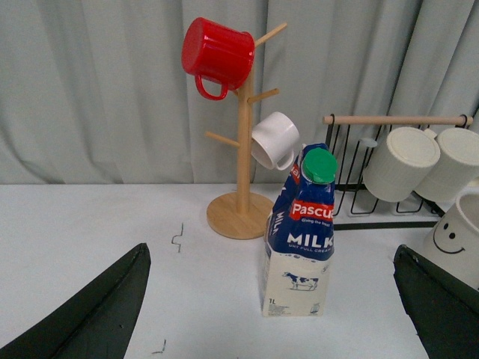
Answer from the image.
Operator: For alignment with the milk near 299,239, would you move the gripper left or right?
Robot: right
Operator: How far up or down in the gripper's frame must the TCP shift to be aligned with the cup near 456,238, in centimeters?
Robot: down by 16.6 cm
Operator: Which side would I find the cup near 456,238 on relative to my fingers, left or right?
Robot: right
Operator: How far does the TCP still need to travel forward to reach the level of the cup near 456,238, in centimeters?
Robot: about 20.0 cm
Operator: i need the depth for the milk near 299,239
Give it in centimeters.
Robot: about 28.0 cm
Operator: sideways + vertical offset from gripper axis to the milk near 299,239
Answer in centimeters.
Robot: right by 4.8 cm, down by 11.6 cm
